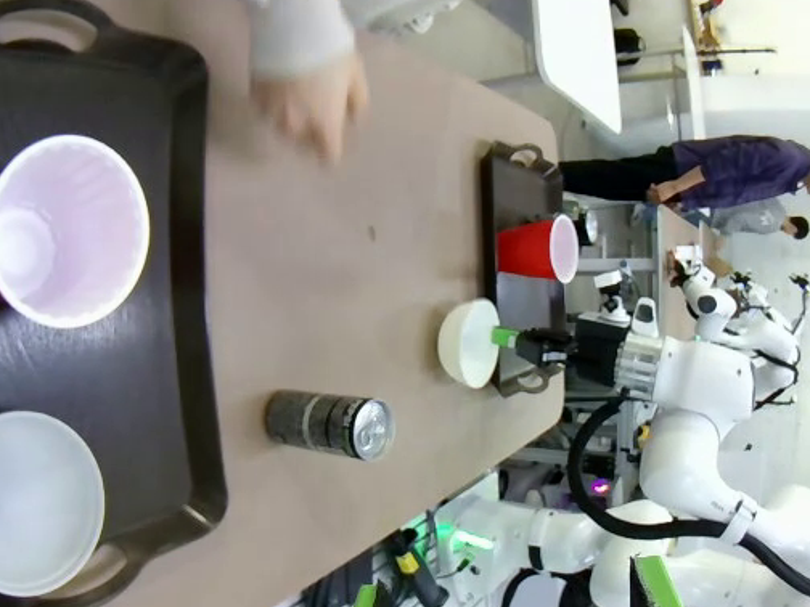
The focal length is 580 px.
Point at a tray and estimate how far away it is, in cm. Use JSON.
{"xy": [126, 378], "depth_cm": 40.3}
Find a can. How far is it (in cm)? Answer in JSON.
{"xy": [351, 426], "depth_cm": 49.8}
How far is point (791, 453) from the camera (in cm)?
468.4
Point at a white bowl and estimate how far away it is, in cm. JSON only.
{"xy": [40, 505], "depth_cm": 31.7}
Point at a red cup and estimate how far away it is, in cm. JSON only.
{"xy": [540, 249], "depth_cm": 94.0}
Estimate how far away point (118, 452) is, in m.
0.402
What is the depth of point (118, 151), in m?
0.364
